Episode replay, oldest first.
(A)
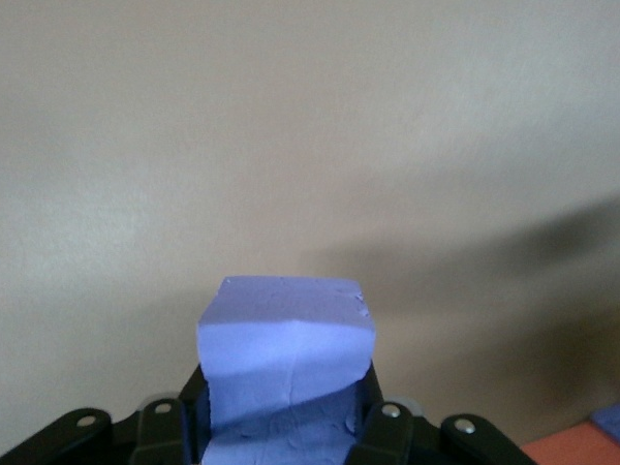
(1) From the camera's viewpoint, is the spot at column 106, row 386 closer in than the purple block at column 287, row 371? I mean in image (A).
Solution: no
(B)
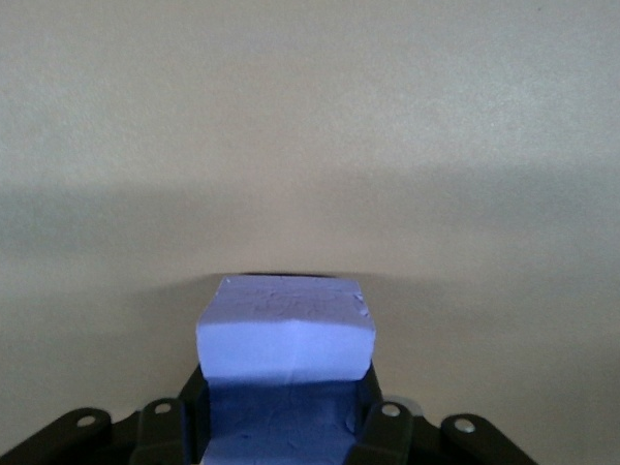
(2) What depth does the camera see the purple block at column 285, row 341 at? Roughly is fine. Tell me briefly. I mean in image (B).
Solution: Close to 5 in.
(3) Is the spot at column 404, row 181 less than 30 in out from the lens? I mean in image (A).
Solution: yes
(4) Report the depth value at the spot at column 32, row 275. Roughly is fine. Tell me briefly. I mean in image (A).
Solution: Around 11 in.
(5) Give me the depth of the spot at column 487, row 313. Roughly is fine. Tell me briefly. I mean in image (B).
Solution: It's 8 in away.
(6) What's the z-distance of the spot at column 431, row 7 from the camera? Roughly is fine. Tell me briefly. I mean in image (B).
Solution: Roughly 7 in from the viewpoint.
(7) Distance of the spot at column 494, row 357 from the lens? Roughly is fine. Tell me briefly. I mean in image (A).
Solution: Roughly 12 in from the viewpoint.
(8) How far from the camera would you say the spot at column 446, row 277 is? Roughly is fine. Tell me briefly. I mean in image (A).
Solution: Close to 12 in.
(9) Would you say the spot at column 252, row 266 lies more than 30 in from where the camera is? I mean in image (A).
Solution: no
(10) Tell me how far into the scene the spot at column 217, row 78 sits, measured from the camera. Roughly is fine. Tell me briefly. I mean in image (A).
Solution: 11 in, roughly.
